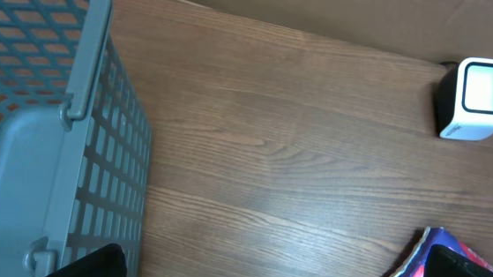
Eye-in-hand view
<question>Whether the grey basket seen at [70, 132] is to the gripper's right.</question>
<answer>No</answer>
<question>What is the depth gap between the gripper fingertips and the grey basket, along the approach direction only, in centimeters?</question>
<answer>12.5cm</answer>
